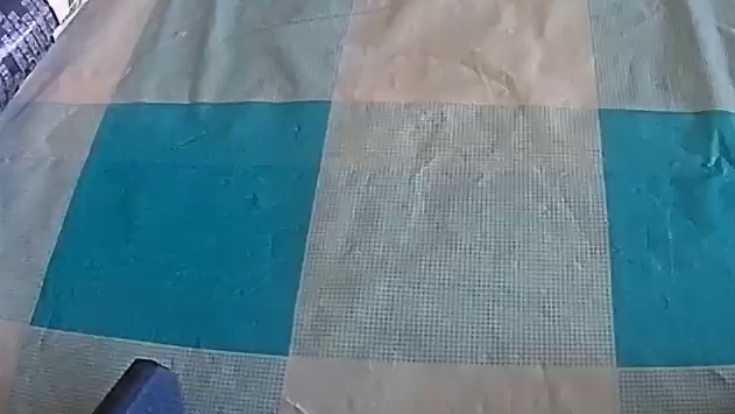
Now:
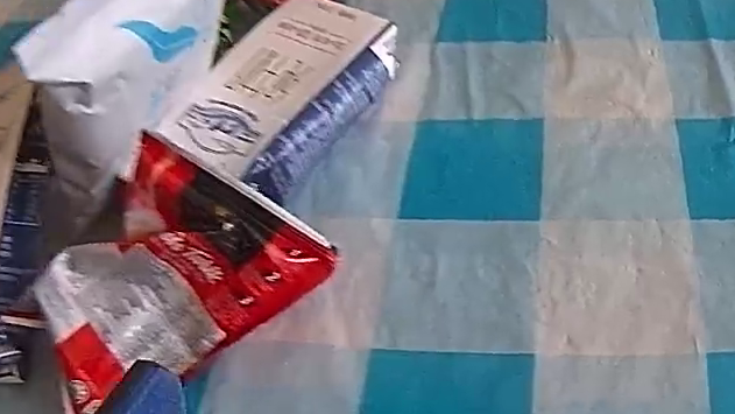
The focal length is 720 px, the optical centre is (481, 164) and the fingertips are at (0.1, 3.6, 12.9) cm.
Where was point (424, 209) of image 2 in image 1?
[82, 293]
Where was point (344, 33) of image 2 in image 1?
out of view
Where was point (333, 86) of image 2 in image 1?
out of view
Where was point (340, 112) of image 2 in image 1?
out of view
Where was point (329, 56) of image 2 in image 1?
out of view
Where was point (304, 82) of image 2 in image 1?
out of view
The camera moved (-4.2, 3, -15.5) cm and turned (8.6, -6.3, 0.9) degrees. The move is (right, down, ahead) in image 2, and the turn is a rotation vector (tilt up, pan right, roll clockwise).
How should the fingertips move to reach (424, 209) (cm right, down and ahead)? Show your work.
Same point in image 1: (82, 293)
Lens distortion: too large to triangulate
Depth: about 28.0 cm
Right of the camera = (x - centre x) * depth / focal length = (424 - 481) * 28.0 / 720 = -2.2 cm
Down from the camera = (y - centre y) * depth / focal length = (209 - 164) * 28.0 / 720 = 1.8 cm
Offset = (right, down, depth) - fingertips = (-2.2, 1.8, 28.0) - (0.1, 3.6, 12.9) = (-2.3, -1.8, 15.1) cm
Between the fingers? no
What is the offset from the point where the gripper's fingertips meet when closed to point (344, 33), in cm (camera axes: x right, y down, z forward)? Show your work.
Same point in image 1: out of view, so can't triangulate
Depth: about 31.5 cm
Right of the camera: about -6.2 cm
Down from the camera: about -5.9 cm
Offset = (right, down, depth) - fingertips = (-6.2, -5.9, 31.5) - (0.1, 3.6, 12.9) = (-6.3, -9.5, 18.6) cm
Between the fingers? no
